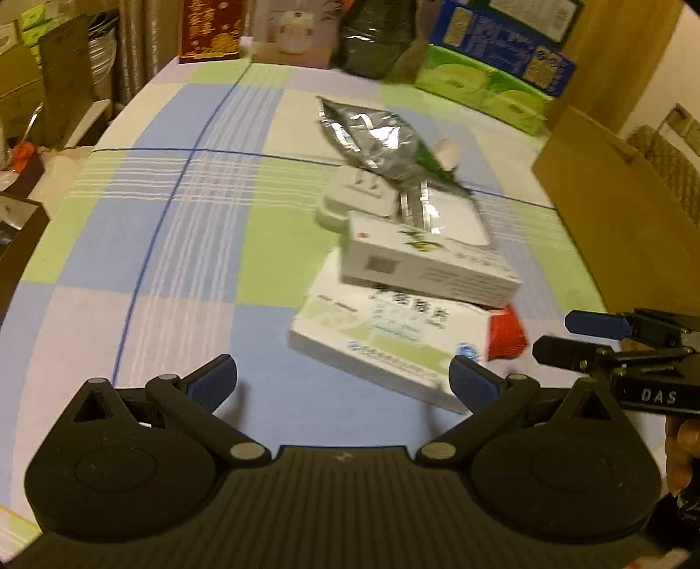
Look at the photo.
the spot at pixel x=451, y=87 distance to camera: 48.6 centimetres
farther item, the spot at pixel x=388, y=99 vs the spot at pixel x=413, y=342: The spot at pixel x=388, y=99
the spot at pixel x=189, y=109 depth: 32.8 centimetres
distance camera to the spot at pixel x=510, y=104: 48.6 centimetres
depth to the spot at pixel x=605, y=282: 29.1 centimetres
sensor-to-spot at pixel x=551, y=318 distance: 26.0 centimetres
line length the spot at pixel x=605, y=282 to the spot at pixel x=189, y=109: 53.8 centimetres
